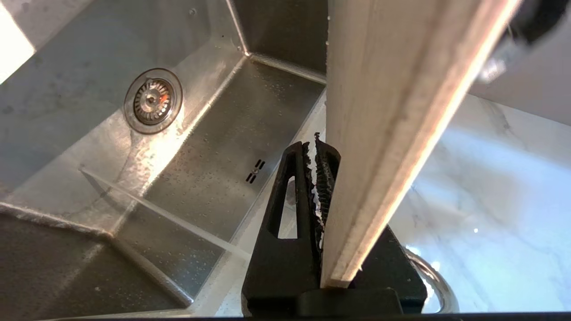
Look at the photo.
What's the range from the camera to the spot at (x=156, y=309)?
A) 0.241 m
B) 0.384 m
B) 0.384 m
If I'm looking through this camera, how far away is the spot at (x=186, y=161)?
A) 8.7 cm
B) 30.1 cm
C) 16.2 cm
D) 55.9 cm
D) 55.9 cm
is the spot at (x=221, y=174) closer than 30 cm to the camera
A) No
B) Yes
A) No
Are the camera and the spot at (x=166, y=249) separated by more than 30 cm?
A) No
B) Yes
B) Yes
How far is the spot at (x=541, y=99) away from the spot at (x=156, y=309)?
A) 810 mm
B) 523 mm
A) 810 mm
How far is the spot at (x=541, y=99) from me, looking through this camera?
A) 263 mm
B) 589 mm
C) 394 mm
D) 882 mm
B) 589 mm
